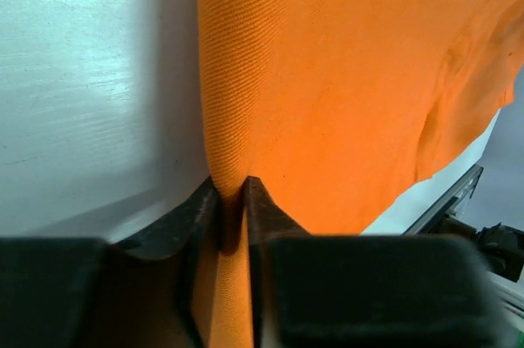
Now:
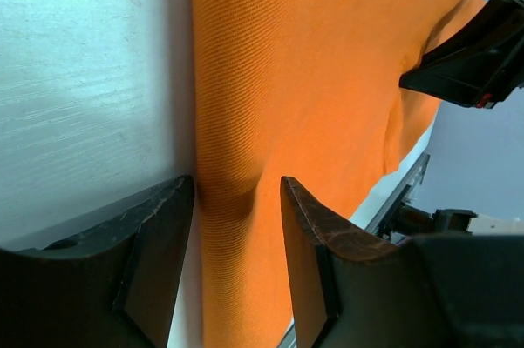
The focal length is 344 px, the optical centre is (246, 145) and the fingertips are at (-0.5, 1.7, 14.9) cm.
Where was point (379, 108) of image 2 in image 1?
[412, 106]
